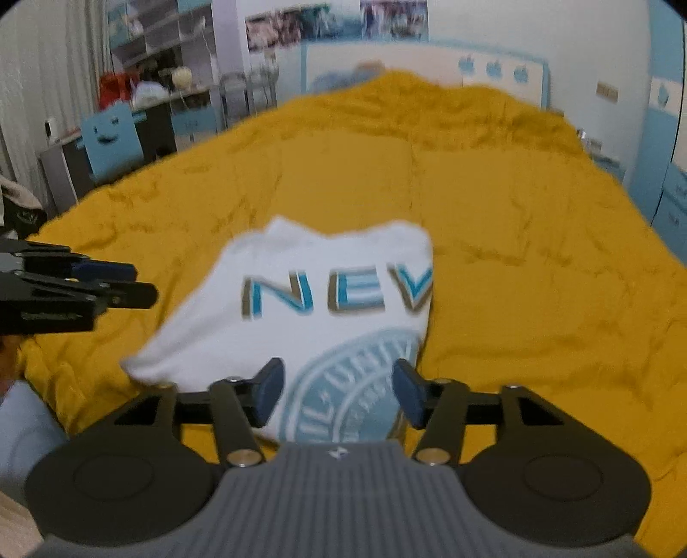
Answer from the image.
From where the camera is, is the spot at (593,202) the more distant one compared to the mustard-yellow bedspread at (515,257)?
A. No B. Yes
B
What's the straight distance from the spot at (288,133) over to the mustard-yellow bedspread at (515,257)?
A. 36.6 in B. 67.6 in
A
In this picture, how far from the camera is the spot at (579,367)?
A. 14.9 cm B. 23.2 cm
B
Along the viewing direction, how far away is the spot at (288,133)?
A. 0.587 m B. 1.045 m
B
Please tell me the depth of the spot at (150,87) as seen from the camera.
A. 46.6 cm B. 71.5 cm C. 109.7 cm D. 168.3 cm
D
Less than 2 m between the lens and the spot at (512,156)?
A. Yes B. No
A
